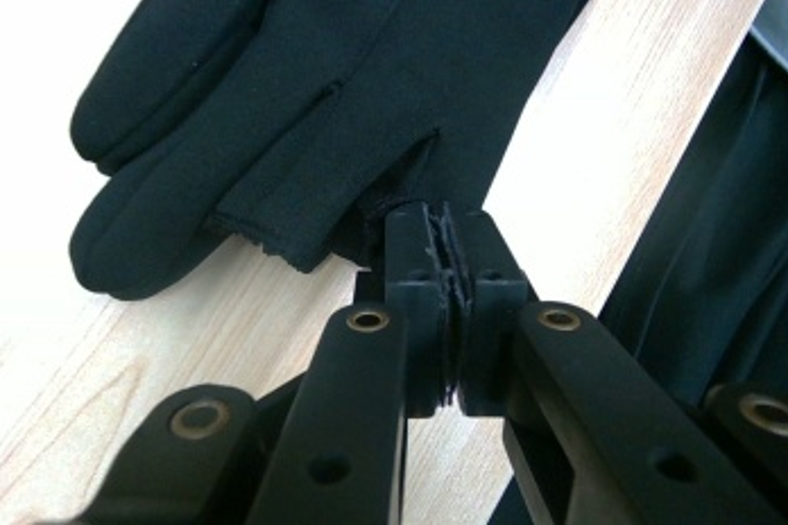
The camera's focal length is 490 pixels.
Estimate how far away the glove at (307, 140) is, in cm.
13.9
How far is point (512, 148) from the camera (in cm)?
17.4
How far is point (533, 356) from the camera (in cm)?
7.0
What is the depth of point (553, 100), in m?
0.178
